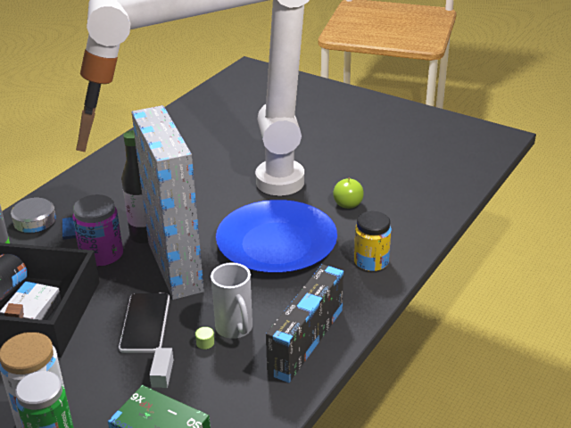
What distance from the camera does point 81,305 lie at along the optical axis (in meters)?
1.530

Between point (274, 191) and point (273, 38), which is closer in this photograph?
point (273, 38)

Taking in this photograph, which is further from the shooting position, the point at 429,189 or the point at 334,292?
the point at 429,189

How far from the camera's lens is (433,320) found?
249.5 cm

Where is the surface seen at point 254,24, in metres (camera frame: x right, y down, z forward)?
(-0.153, -0.940, 4.283)

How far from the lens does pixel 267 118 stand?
1.771 m

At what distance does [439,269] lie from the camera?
2685 mm

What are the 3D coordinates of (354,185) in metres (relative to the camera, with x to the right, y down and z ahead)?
(0.142, -0.058, 1.770)

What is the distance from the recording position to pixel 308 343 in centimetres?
142.7

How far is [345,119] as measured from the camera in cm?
211.4

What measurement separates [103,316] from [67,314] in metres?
0.086

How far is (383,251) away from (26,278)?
2.197 feet

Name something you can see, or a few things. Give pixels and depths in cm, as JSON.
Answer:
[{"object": "box", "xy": [169, 200], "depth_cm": 144.9}, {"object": "jar", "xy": [43, 401], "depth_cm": 116.9}]

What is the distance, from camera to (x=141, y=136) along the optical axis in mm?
1495

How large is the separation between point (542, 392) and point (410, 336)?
0.384m

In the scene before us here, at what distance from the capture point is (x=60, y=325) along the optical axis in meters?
1.438

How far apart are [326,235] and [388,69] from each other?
7.495 feet

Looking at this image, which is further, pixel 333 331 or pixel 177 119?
pixel 177 119
